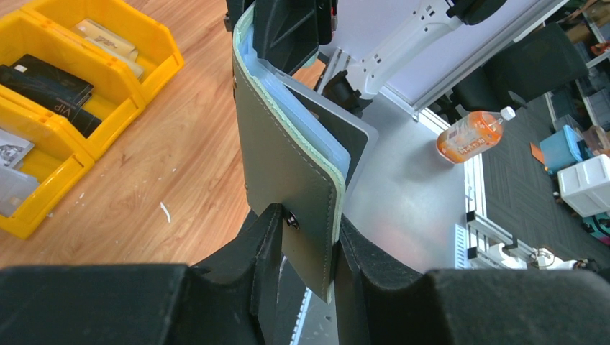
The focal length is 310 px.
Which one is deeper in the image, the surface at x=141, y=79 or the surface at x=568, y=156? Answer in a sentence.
Comparing the surface at x=568, y=156 with the surface at x=141, y=79, the object at greater depth is the surface at x=568, y=156.

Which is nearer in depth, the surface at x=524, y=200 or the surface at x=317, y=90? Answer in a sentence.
For the surface at x=524, y=200 versus the surface at x=317, y=90, closer to the camera is the surface at x=317, y=90.

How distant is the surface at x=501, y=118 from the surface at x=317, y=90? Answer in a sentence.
The Euclidean distance from the surface at x=317, y=90 to the surface at x=501, y=118 measures 47.8 cm.

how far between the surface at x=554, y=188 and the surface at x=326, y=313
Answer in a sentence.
A straight line from the surface at x=554, y=188 to the surface at x=326, y=313 would be 401.7 cm long.

